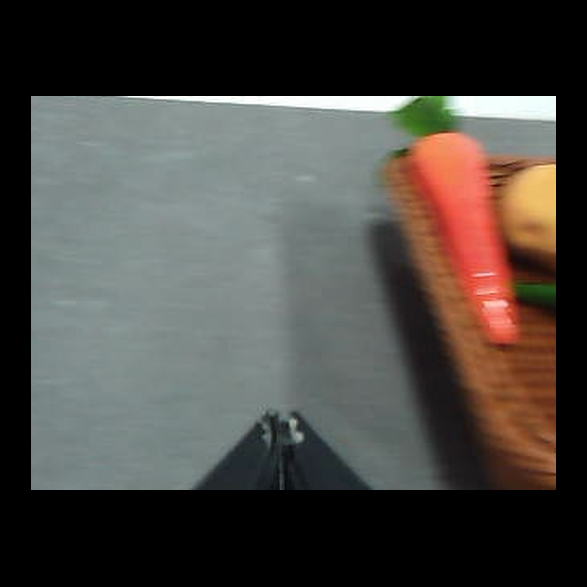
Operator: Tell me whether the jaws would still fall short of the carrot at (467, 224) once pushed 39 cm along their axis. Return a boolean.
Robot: false
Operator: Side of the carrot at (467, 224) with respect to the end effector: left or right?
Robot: right
